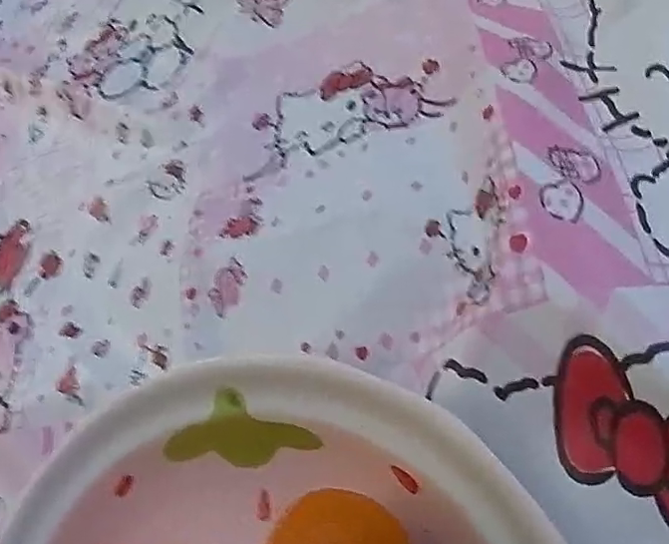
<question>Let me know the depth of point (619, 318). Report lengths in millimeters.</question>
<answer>127 millimeters.</answer>
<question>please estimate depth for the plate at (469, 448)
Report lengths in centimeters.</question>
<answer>12.7 centimeters.</answer>
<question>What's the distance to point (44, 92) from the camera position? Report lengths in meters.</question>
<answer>0.327 meters.</answer>
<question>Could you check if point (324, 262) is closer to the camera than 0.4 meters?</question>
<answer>Yes.</answer>
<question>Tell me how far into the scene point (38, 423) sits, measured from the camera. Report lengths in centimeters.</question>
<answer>19.8 centimeters.</answer>
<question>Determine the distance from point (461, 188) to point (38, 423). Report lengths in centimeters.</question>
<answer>16.3 centimeters.</answer>
